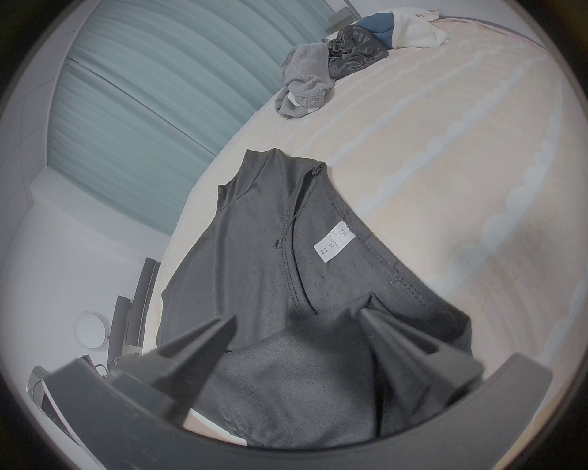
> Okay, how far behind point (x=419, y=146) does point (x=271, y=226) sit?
Looks like 79 mm.
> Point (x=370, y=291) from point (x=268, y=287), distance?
Around 92 mm, point to point.
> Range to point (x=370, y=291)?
That's 91 mm.
